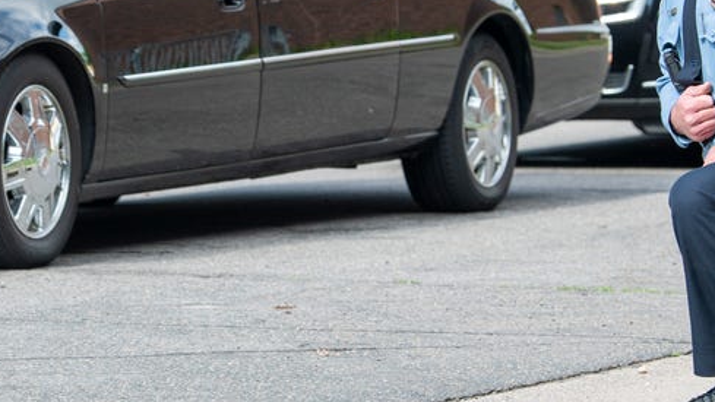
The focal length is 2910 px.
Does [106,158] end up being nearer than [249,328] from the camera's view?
No

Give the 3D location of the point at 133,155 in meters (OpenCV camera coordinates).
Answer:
(-0.83, -0.17, 10.73)

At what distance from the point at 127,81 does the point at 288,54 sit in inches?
40.6

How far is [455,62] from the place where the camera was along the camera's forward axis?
40.9 ft

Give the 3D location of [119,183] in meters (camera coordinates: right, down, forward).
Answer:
(-0.88, -0.06, 10.71)

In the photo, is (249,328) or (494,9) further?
(494,9)

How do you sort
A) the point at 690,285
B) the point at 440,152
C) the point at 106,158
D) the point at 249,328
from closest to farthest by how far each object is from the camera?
the point at 690,285
the point at 249,328
the point at 106,158
the point at 440,152

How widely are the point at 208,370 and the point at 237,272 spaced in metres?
2.33

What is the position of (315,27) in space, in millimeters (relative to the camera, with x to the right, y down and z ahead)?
(-168, -694, 11592)

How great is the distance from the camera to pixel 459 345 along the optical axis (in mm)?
8540

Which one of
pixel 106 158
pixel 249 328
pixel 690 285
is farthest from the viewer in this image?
pixel 106 158

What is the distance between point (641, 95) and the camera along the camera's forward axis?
48.8 ft

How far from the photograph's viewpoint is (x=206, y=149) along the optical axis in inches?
437

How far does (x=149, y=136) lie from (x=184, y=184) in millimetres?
332

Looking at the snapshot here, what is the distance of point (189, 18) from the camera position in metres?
10.9

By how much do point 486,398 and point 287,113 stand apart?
396 cm

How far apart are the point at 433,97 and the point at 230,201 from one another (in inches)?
60.7

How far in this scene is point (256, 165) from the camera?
449 inches

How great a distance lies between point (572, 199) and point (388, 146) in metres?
1.53

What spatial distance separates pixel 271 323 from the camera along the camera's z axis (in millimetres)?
8923

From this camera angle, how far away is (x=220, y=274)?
404 inches

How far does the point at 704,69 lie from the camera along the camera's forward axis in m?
6.93

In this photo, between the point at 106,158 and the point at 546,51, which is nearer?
the point at 106,158
